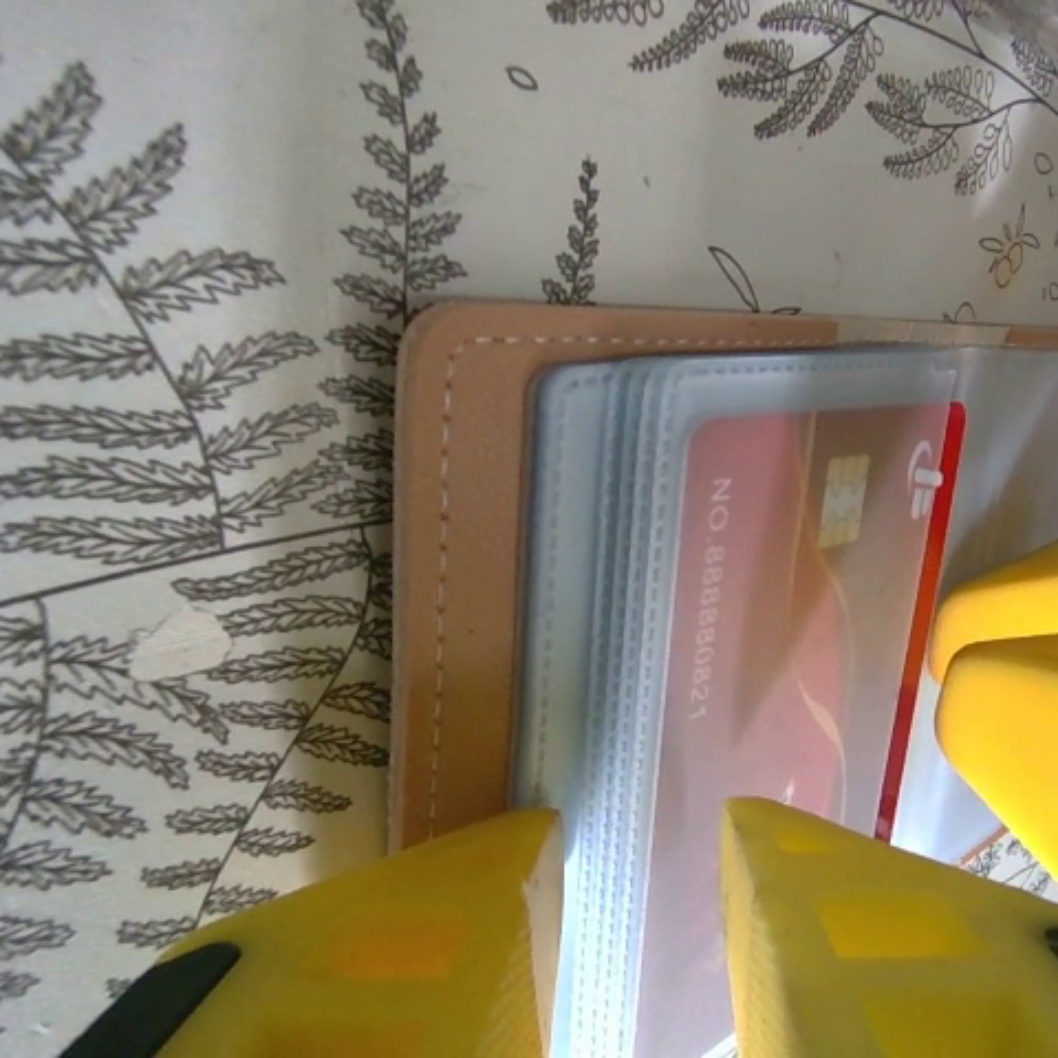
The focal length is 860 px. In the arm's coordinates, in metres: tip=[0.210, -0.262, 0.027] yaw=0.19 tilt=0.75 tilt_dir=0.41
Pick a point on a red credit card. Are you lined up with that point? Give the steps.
Red credit card: at (816, 516)
Where the gripper would land if lowered vertically: (638, 842)
Offset right in the image ≈ 0.028 m
Offset up in the image ≈ 0.031 m
Image right, in the arm's axes = (cos(yaw), sin(yaw)) = (cos(0.19), sin(0.19)) = (0.982, 0.189)
Image up, in the arm's axes = (-sin(yaw), cos(yaw)) = (-0.189, 0.982)
Move = offset right × image right + offset up × image up = 0.028 × (0.982, 0.189) + 0.031 × (-0.189, 0.982) = (0.022, 0.036) m
New position = tip + move = (0.210, -0.262) + (0.022, 0.036) = (0.232, -0.226) m
Length of the move = √(0.022² + 0.036²) = 0.042 m
Lined up (within 0.02 m)? 0.042 ≥ 0.02, so no
